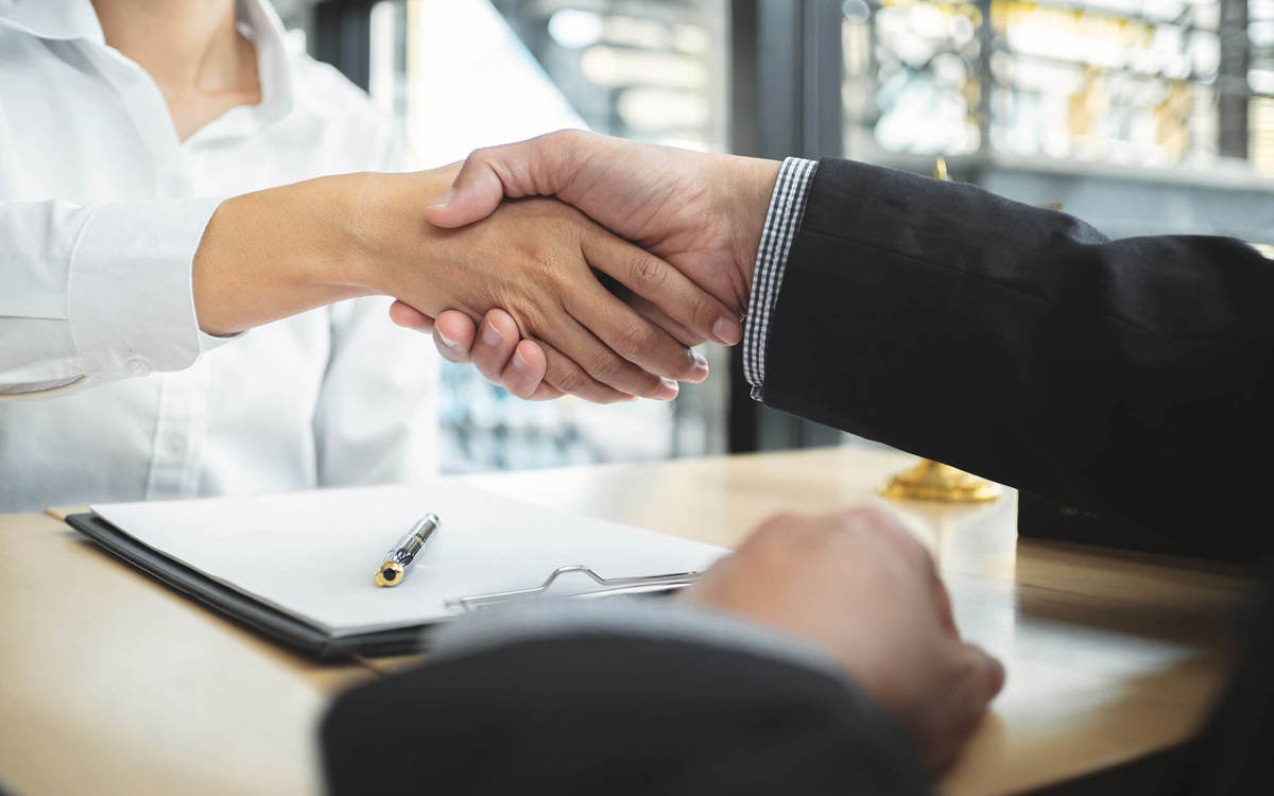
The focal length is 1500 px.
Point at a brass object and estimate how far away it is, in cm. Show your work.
Position in the image: (939, 472)
Endpoints: (939, 157), (942, 501)
Size in pixels = √((942 − 939)² + (501 − 157)²) = 344 px
Physical size ≈ 24.9 cm
Distance = focal length × physical size / size in pixels = 1500 × 24.9 / 344 = 108.6 cm
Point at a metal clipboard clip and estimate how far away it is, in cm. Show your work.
Position in the image: (599, 580)
Endpoints: (446, 603), (699, 574)
Size in pixels = √((699 − 446)² + (603 − 574)²) = 255 px
Physical size ≈ 11.9 cm
Distance = focal length × physical size / size in pixels = 1500 × 11.9 / 255 = 70.0 cm
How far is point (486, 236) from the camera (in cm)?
97.6
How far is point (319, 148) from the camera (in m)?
1.29
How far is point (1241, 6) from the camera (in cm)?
136.6
